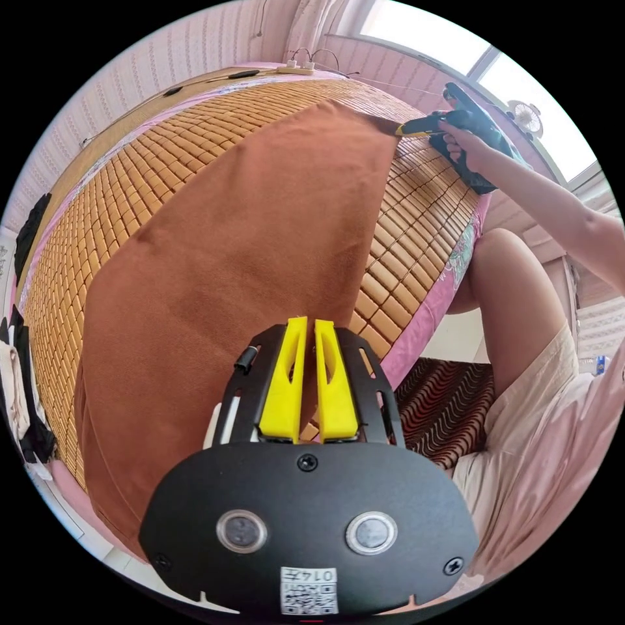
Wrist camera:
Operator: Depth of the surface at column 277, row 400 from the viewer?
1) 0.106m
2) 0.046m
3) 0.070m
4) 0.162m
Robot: 3) 0.070m
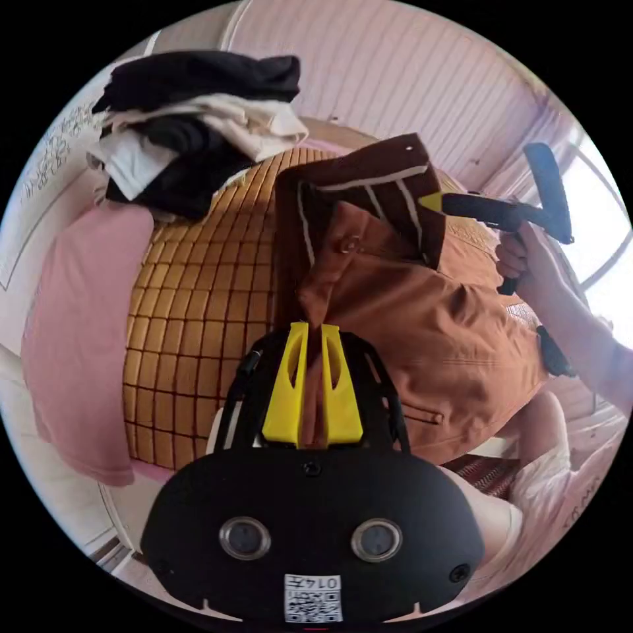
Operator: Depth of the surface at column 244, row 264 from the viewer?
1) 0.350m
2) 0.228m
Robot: 2) 0.228m
